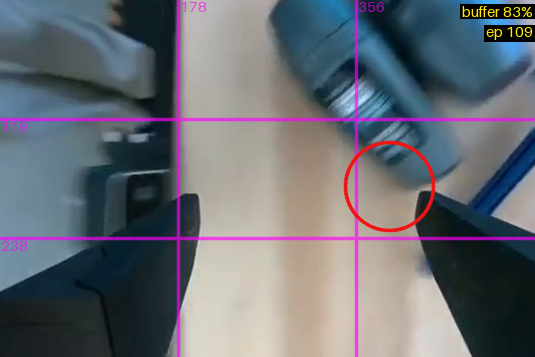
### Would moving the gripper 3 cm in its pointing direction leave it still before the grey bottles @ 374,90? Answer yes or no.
Yes

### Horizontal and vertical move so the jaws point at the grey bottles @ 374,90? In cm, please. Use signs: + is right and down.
(+3.0, -2.2)

